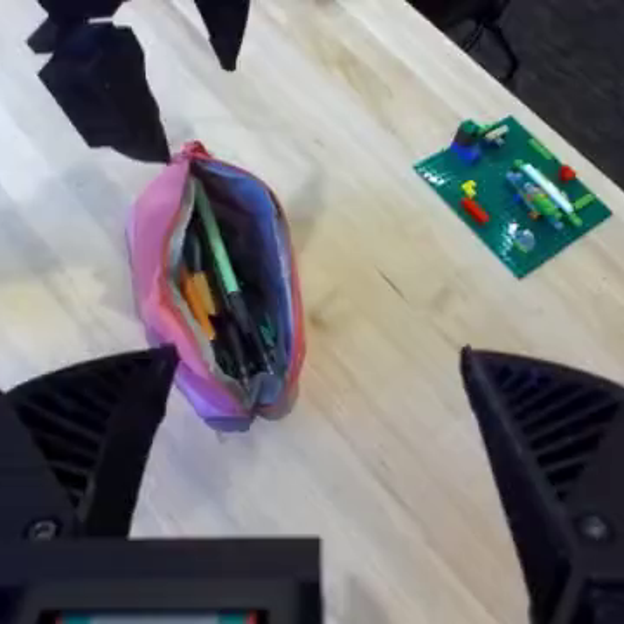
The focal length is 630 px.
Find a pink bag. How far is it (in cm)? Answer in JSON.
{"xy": [229, 399], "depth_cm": 44.1}
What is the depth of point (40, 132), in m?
0.588
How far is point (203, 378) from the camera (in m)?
0.425
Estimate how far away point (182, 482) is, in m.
0.461
